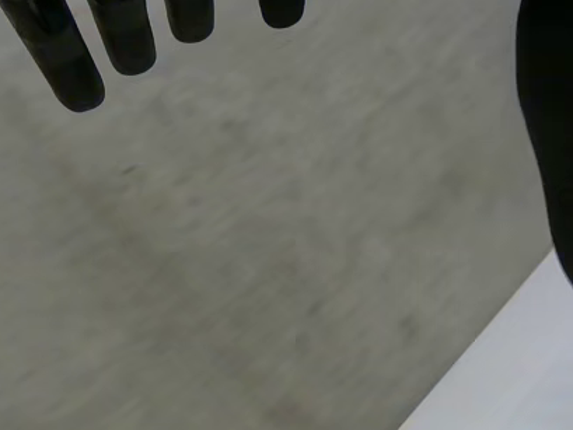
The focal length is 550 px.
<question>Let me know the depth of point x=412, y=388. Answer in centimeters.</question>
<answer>64.6 centimeters or so.</answer>
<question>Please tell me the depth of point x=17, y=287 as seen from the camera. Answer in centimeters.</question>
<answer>Close to 56.1 centimeters.</answer>
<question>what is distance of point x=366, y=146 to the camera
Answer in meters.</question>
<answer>0.715 meters or so.</answer>
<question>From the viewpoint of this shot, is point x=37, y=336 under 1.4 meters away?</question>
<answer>yes</answer>
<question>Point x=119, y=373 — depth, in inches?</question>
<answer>Looks like 22.3 inches.</answer>
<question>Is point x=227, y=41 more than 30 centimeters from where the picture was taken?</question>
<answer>yes</answer>
